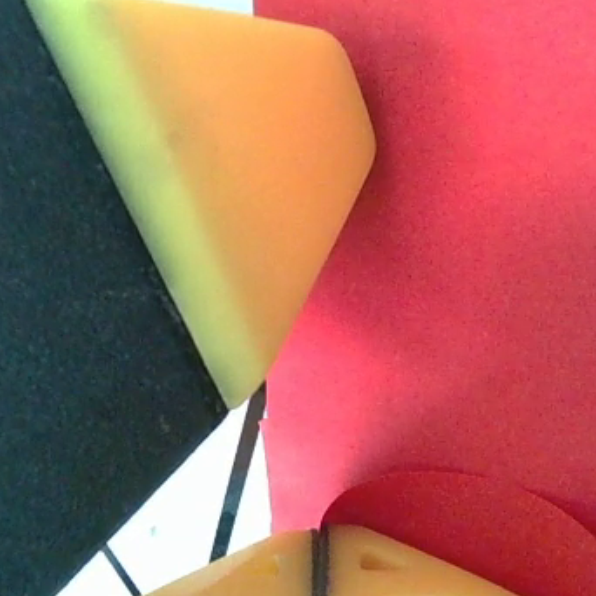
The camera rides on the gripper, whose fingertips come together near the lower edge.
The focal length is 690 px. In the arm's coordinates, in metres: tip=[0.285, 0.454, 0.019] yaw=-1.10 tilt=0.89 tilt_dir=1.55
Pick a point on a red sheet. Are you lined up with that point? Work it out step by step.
Red sheet: pixel (588, 297)
Where the gripper would land if lowered straight down: (321, 568)
Error right in the image ≈ 0.035 m
Error up in the image ≈ 0.038 m
Image right, in the arm's axes = (cos(yaw), sin(yaw)) = (cos(-1.10), sin(-1.10)) = (0.454, -0.891)
Image up, in the arm's axes = (-sin(yaw), cos(yaw)) = (0.891, 0.454)
Move = error right × image right + error up × image up = 0.035 × (0.454, -0.891) + 0.038 × (0.891, 0.454) = (0.050, -0.014) m
New position = tip + move = (0.285, 0.454) + (0.050, -0.014) = (0.335, 0.440) m
Length of the move = √(0.050² + (-0.014)²) = 0.052 m
Lined up (within 0.02 m)? 0.052 ≥ 0.02, so no
